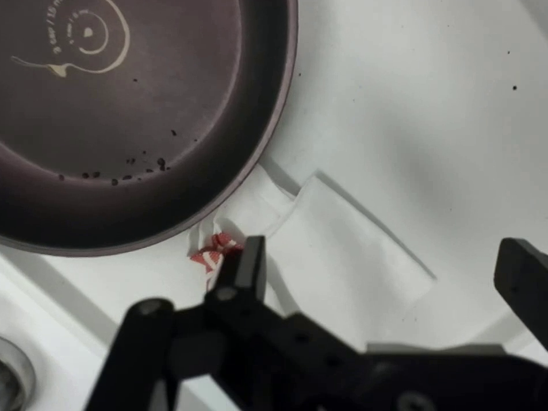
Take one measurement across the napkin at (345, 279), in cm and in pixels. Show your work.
Real span ≈ 13.3 cm
Opposite edges: (279, 223), (393, 320)
Span in the image = √((393 − 279)² + (320 − 223)²) = 150 px
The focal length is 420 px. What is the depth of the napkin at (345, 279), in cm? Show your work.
Distance from the camera = focal length × real span / span in the image = 420 × 13.3 / 150 = 37.2 cm
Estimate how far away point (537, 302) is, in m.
0.134
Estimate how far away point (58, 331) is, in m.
0.385
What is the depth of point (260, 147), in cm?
27.2
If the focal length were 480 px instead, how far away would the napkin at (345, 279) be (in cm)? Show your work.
Distance from the camera = focal length × real span / span in the image = 480 × 13.3 / 150 = 42.6 cm
